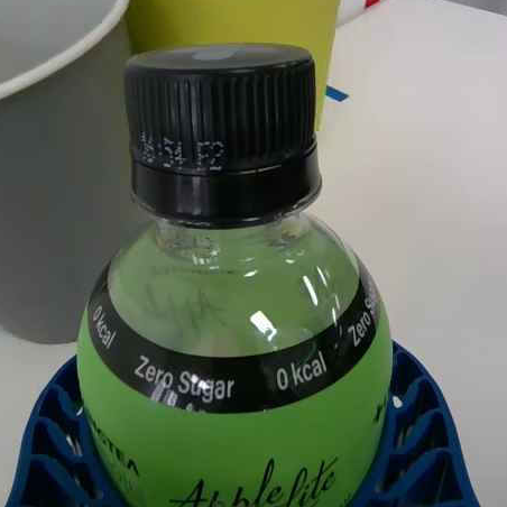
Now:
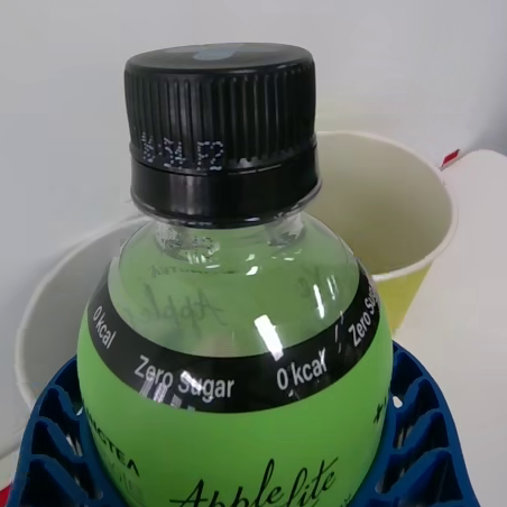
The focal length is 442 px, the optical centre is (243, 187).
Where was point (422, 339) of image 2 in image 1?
[351, 153]
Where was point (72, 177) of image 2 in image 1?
out of view
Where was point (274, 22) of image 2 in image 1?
out of view
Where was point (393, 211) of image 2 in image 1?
out of view
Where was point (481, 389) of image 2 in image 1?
[420, 188]
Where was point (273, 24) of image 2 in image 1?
out of view
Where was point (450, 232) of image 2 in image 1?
out of view
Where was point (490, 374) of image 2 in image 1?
[428, 173]
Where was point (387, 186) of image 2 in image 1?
out of view
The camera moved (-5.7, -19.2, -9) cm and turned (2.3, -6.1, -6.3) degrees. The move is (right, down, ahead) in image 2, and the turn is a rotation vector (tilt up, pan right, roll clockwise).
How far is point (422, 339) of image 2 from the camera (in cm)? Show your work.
In image 1: (351, 153)
Lens distortion: small
Corrected for the turn = (351, 153) rotated by (-2.3, 6.1, 6.3) degrees = (404, 185)
Shift in y = 185 − 339 = -154 px
Pixels from centre = 185 − 187 = -2 px
Depth = (focal length × move down − pixels from centre × move ahead) ÷ shift = (442 × (-19.2) − (-2) × (-9)) ÷ (-154) = (-8486.4 − 18) ÷ (-154) = -8504.4 ÷ (-154) = 55.2 cm
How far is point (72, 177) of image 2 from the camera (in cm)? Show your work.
In image 1: out of view, so can't triangulate
Depth ≈ 36.4 cm
